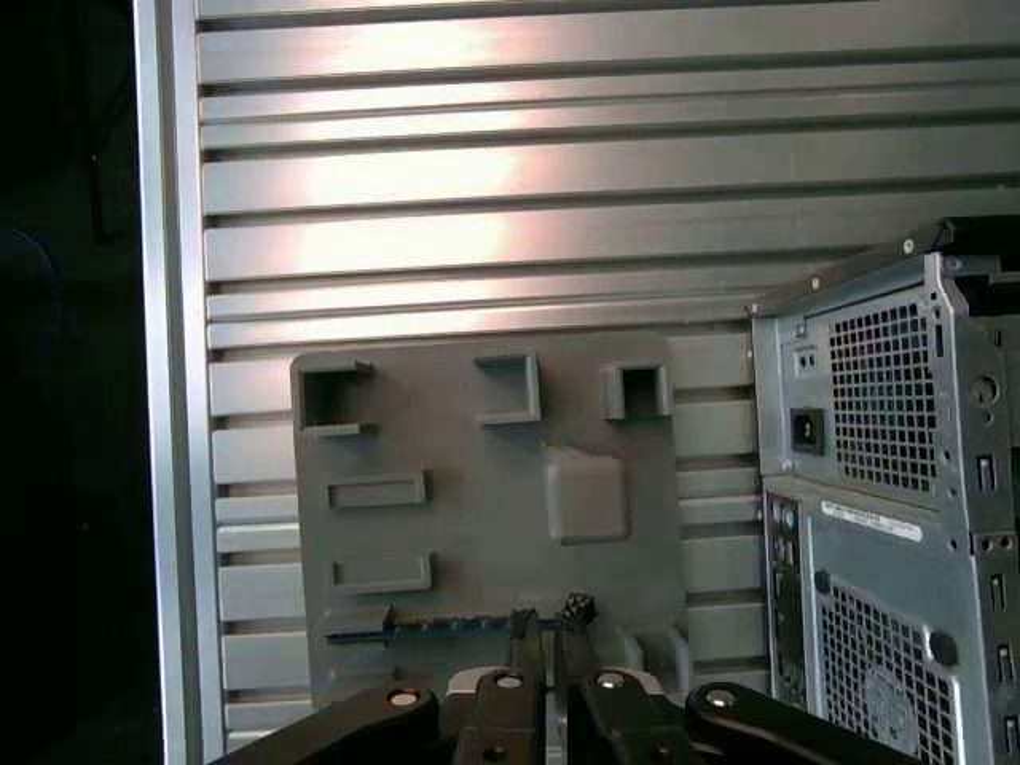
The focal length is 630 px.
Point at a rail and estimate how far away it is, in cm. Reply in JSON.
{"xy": [156, 400], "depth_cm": 36.7}
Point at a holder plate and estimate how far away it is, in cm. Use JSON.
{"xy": [480, 448], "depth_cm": 36.2}
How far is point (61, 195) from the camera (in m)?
1.174
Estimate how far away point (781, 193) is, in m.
0.379
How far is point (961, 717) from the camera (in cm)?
20.8
